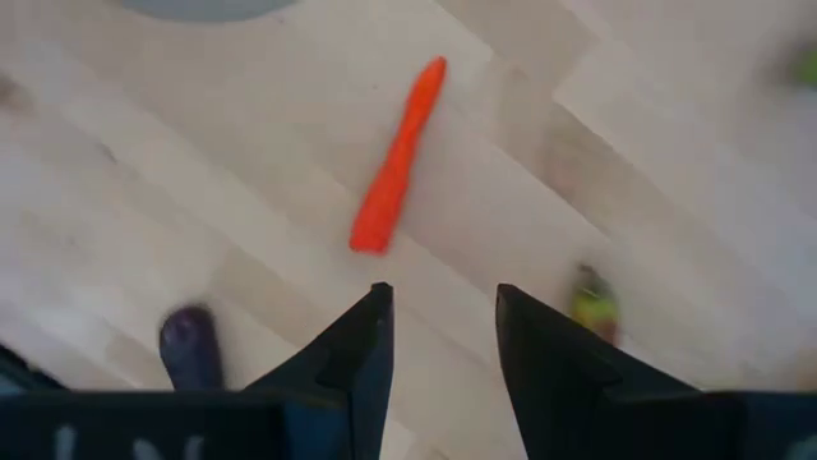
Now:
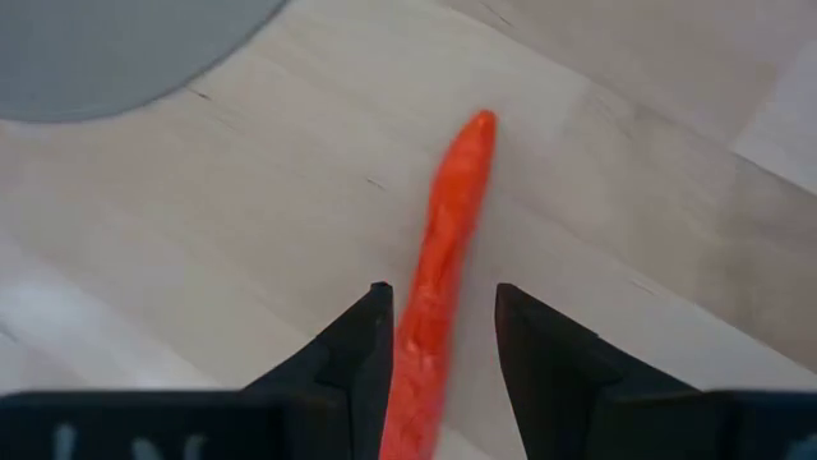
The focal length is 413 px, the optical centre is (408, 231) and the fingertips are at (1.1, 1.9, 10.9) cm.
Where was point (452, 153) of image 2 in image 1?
[422, 76]
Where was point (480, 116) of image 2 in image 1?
[439, 59]
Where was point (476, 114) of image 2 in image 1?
[437, 57]
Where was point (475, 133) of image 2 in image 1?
[435, 67]
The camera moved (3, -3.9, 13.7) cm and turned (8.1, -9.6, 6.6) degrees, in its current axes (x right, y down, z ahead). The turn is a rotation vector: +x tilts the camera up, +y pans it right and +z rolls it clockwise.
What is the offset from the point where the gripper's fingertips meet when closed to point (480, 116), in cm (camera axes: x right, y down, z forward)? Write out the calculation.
Same point in image 1: (439, 59)
Lens distortion: small, but the parallax is too slight for a reliable depth
Depth by eye ~ 13.6 cm
Right of the camera = (x - centre x) * depth / focal length = (480 - 408) * 13.6 / 413 = 2.4 cm
Down from the camera = (y - centre y) * depth / focal length = (116 - 231) * 13.6 / 413 = -3.8 cm
Offset = (right, down, depth) - fingertips = (2.4, -3.8, 13.6) - (1.1, 1.9, 10.9) = (1.3, -5.7, 2.7) cm
Would the fingertips close on that exact spot? no
